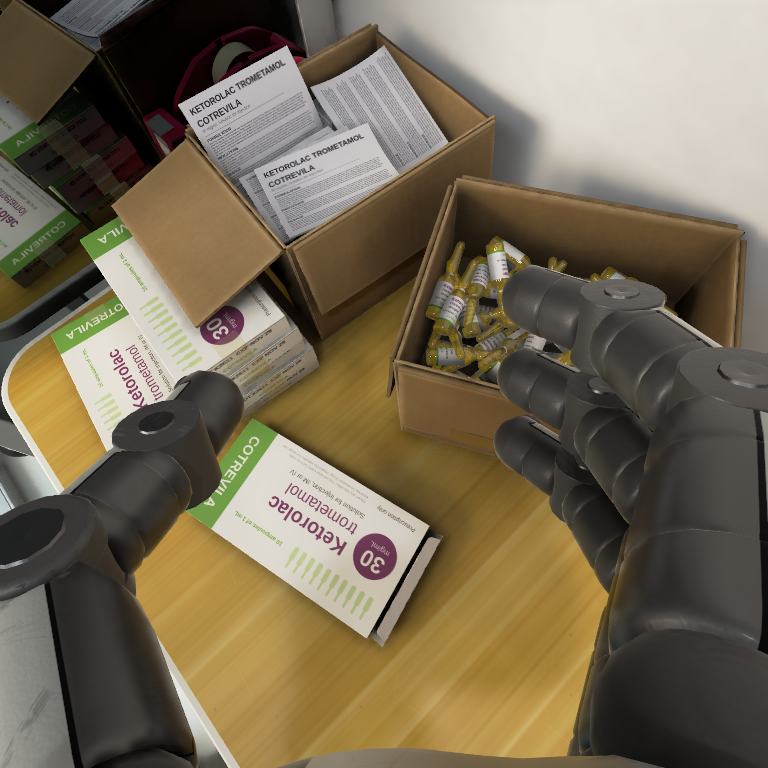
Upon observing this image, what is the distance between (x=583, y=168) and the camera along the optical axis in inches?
13.05

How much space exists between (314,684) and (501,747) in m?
0.114

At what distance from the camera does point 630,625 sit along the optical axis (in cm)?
4.7

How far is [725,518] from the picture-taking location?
49mm

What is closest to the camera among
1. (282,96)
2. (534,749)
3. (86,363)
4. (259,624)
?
(534,749)

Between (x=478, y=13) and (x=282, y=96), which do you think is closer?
(x=478, y=13)

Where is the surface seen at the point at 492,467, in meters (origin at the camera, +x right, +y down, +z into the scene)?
(0.076, 0.058, 0.340)

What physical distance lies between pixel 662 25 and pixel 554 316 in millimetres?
231

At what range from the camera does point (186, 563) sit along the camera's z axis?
1.081ft

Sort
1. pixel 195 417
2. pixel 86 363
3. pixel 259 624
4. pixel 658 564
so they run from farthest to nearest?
pixel 86 363 > pixel 259 624 > pixel 195 417 > pixel 658 564

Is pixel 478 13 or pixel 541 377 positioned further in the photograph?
pixel 478 13

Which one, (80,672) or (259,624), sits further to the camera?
(259,624)

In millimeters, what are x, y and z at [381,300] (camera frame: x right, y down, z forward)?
(-2, -68, 398)

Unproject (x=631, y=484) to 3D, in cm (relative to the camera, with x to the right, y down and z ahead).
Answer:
(4.6, 1.9, 9.1)

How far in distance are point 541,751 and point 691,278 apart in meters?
0.294

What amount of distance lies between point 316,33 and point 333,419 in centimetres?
32.8

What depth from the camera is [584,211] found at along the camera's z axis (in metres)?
0.283

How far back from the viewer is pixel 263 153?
0.355 metres

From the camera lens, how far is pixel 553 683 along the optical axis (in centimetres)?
28.8

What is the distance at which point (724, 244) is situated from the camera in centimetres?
27.3

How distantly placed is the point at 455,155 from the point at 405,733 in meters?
0.352

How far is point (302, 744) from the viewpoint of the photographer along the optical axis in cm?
28.5

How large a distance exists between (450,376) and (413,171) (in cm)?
13.9
